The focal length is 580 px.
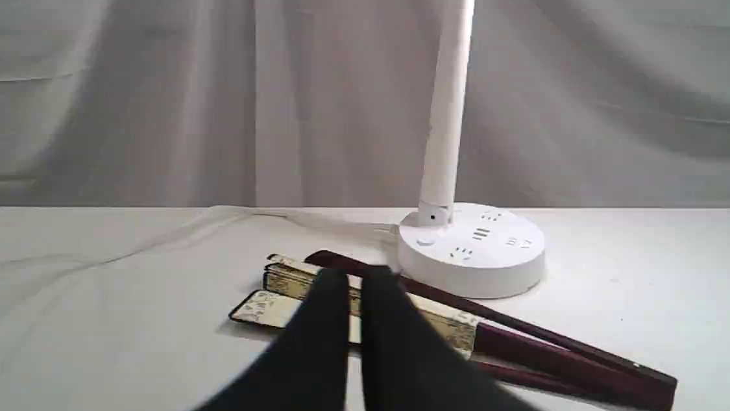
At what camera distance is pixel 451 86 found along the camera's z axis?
1.732ft

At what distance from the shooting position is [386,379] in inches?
3.11

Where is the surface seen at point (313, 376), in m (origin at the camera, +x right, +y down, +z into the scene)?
(-0.007, 0.022, 0.076)

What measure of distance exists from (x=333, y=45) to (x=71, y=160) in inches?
28.92

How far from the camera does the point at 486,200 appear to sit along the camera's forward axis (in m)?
1.536

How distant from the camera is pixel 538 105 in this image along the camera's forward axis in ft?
4.842

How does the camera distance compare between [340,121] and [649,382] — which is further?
[340,121]

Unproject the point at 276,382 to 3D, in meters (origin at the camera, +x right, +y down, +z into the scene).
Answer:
(-0.011, 0.022, 0.075)

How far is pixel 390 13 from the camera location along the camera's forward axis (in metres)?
1.350

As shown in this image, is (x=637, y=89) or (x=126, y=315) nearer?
(x=126, y=315)

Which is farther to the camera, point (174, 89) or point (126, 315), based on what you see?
point (174, 89)

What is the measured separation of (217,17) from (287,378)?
139.7 cm

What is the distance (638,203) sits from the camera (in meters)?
1.551

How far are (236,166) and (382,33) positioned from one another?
48.6 cm

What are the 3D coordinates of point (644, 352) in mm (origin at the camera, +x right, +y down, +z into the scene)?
(215, 112, 469)

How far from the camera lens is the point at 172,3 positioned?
1.343 m

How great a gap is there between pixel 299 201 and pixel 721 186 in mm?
1077

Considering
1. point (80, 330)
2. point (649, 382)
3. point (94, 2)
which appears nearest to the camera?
point (649, 382)

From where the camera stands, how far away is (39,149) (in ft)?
4.828

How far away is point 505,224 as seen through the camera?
60.2 cm

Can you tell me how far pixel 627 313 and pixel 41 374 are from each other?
1.541ft

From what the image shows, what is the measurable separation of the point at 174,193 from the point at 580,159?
3.432 ft

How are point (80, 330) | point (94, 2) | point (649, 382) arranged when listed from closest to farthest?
point (649, 382) < point (80, 330) < point (94, 2)
